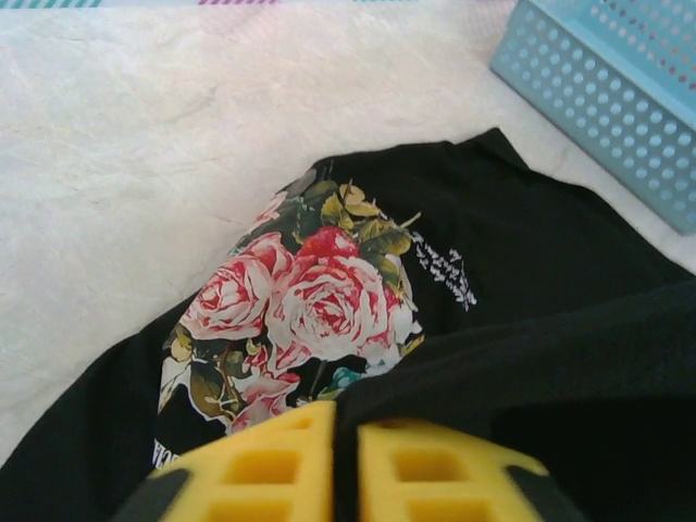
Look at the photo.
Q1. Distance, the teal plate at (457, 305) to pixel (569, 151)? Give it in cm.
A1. Not visible.

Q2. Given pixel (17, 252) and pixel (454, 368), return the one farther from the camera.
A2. Pixel (17, 252).

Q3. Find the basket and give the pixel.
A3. (609, 87)

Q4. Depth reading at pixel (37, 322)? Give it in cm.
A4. 25.8 cm.

